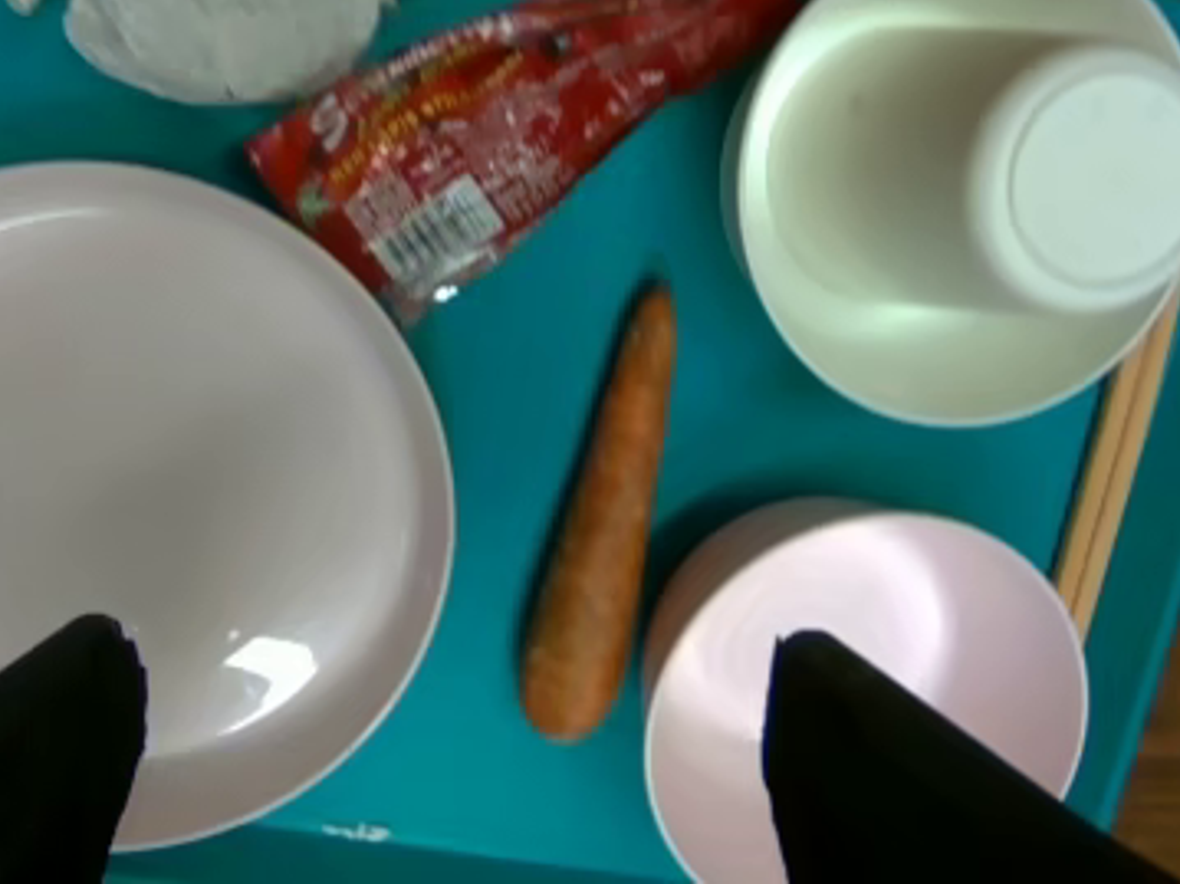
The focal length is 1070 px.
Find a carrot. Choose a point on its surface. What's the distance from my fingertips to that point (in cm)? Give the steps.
Where the fingertips would meet: pixel (446, 673), depth ≈ 9.5 cm
Carrot: pixel (580, 626), depth ≈ 28.5 cm
Forward = object depth - fingertip depth = 28.5 - 9.5 = 19.0 cm
Right of the fingertips ≈ 3.4 cm
Down from the fingertips ≈ 5.5 cm
Straight-line distance = √(forward² + right² + down²) = √(19.0² + 3.4² + 5.5²) = 20.1 cm
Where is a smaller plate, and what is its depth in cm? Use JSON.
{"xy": [77, 412], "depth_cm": 28.5}
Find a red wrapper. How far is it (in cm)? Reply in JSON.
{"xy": [422, 162], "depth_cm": 26.4}
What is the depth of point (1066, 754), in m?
0.28
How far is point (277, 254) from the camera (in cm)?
27.2
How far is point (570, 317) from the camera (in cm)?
29.7
